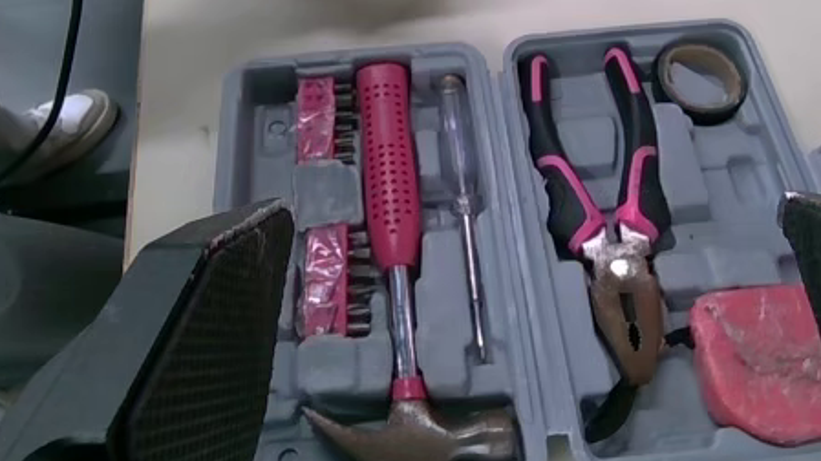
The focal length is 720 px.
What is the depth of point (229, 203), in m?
0.296
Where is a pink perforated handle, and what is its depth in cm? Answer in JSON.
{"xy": [383, 83], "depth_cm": 33.0}
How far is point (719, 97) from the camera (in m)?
0.336
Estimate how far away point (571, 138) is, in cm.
32.2
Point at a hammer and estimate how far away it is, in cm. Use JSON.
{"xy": [423, 443], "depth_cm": 24.7}
